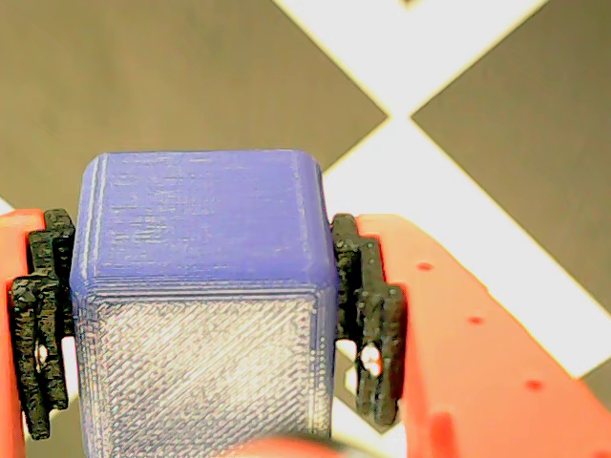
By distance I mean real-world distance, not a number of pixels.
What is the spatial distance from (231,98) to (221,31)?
0.46 inches

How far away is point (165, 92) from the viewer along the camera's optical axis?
0.362 feet

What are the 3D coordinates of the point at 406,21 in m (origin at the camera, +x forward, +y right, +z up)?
(0.104, 0.013, 0.034)

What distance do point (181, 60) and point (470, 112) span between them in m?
0.052

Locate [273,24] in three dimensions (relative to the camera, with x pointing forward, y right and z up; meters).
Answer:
(0.104, -0.009, 0.034)

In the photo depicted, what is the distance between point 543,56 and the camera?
10.7 centimetres

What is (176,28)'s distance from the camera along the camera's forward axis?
0.106 meters

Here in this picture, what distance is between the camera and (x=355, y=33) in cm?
10.5

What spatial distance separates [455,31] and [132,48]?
0.056 meters

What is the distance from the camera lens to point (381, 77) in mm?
108

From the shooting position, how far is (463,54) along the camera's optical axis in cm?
10.7

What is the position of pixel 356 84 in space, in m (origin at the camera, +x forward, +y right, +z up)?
(0.109, 0.005, 0.025)

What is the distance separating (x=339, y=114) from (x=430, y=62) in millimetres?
18

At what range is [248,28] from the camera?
0.105m

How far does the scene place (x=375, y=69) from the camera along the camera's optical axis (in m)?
0.108

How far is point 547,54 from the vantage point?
10.7 centimetres
